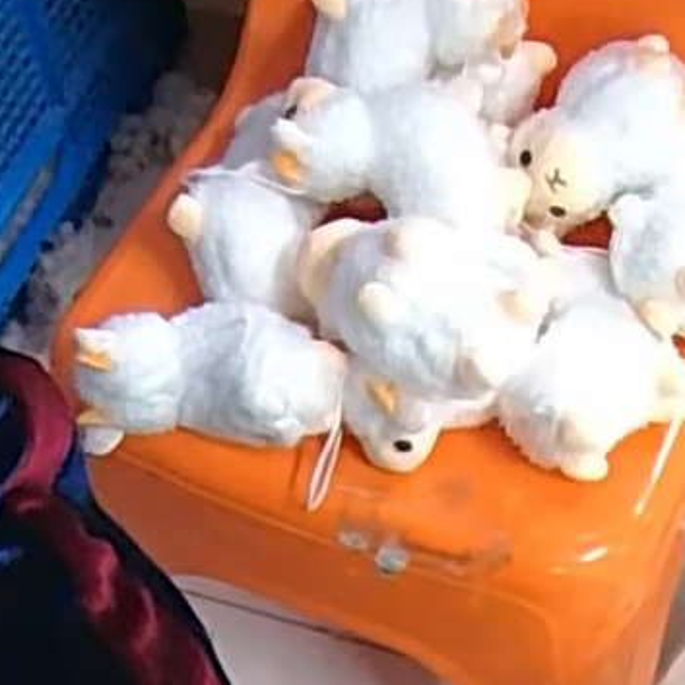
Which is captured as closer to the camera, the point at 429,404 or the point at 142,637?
the point at 142,637

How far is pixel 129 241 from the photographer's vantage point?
627 mm

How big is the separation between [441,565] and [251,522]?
99 mm

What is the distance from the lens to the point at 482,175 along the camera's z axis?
1.881 ft

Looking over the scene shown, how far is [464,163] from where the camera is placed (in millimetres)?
571

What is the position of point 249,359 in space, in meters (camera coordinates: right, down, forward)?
(-0.039, 0.008, 0.522)

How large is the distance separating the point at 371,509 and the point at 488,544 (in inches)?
2.20

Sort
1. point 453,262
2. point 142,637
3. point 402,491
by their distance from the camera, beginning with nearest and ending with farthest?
point 142,637, point 453,262, point 402,491

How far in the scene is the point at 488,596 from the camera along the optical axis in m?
0.553

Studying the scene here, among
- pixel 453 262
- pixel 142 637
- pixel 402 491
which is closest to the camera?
pixel 142 637

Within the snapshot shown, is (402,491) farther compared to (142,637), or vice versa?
(402,491)

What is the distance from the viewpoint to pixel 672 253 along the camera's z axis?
21.27 inches

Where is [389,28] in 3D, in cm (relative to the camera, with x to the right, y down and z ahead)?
(2.3, -15.3, 59.6)

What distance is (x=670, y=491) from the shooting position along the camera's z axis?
56.2cm

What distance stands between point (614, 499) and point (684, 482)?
0.045 meters

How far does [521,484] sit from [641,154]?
0.168 m

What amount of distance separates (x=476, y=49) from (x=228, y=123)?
14.5cm

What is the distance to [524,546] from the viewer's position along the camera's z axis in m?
0.536

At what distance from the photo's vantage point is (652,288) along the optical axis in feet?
1.792

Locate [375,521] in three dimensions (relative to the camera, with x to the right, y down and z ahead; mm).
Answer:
(15, 81, 550)

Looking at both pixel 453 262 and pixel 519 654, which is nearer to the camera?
pixel 453 262

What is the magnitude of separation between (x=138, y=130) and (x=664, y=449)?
0.675m

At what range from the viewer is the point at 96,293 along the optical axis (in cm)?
62.9
